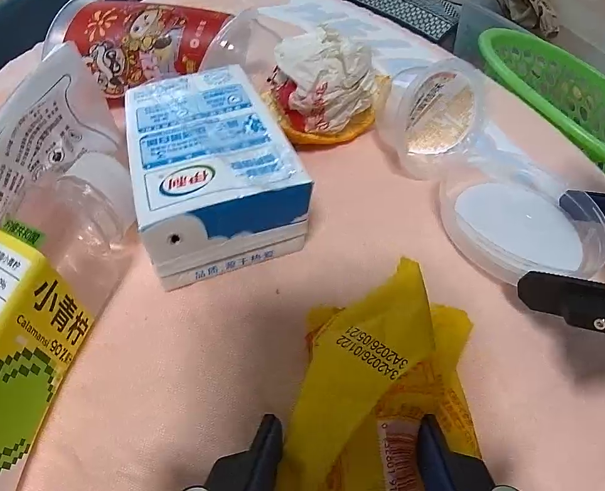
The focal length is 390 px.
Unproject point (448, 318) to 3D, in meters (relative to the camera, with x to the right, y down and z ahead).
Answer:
(0.052, 0.025, 0.130)

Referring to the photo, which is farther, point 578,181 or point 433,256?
point 578,181

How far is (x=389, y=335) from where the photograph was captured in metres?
0.110

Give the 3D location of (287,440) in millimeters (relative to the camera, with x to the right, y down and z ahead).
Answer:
(-5, 57, 104)

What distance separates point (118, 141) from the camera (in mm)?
169

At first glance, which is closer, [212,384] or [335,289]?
[212,384]

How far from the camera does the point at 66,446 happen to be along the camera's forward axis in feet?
0.366

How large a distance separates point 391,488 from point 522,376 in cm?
8.0

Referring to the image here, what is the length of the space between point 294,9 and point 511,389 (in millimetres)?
417

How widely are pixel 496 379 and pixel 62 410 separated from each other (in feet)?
0.571

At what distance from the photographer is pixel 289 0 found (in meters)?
0.397

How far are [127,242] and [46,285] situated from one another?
60mm

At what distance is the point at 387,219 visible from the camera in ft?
0.594

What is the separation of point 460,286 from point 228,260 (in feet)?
0.325

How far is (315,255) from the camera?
16.5 centimetres

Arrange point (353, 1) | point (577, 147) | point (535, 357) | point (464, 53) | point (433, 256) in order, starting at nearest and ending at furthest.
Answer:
point (535, 357) → point (433, 256) → point (577, 147) → point (464, 53) → point (353, 1)

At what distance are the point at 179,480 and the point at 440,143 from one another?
20.8 cm

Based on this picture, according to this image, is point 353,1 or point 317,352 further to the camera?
point 353,1

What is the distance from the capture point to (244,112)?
16.3 centimetres

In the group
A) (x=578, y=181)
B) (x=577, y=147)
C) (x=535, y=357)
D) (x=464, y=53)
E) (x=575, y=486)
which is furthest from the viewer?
(x=464, y=53)

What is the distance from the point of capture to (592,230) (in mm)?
169

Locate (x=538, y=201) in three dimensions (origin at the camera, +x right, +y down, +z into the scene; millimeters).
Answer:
(139, -33, 202)

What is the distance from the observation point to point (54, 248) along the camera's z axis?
0.114 meters
